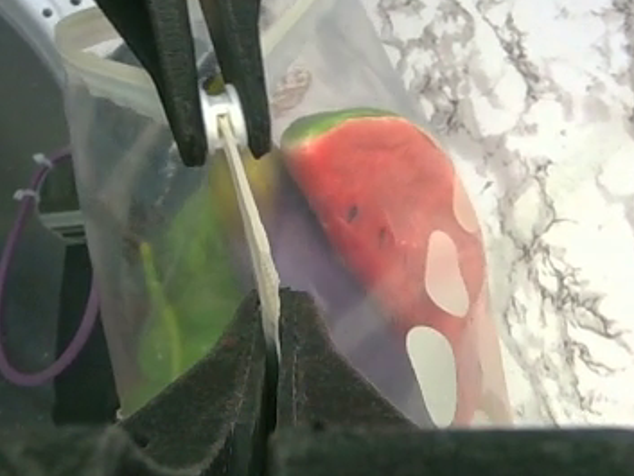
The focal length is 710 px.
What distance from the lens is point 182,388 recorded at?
0.092 m

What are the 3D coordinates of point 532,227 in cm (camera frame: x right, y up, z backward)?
(16.1, 0.8, -52.6)

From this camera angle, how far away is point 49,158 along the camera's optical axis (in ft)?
1.860

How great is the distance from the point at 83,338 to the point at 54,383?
6.0 cm

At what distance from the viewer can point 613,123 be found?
0.570 metres

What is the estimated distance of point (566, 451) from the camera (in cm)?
3.3

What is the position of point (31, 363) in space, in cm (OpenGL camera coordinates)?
(-19.7, -8.7, -48.6)

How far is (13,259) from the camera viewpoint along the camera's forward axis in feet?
1.724

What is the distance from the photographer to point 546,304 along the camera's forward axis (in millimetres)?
496

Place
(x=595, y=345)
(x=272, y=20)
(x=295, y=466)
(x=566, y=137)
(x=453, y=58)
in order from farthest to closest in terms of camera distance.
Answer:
(x=453, y=58) → (x=566, y=137) → (x=595, y=345) → (x=272, y=20) → (x=295, y=466)

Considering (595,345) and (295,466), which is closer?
(295,466)

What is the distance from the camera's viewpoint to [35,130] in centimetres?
58.3

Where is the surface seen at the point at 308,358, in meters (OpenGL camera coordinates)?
(-0.001, -0.017, -0.102)

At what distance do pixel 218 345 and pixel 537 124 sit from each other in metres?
0.515

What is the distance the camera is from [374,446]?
0.033 meters

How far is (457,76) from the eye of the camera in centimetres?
60.0

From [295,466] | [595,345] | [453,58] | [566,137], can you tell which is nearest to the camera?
[295,466]

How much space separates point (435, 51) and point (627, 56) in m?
0.166

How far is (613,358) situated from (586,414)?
4.5 cm

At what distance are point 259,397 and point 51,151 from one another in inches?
21.01

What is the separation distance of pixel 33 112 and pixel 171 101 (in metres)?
0.495

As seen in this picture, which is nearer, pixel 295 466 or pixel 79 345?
pixel 295 466
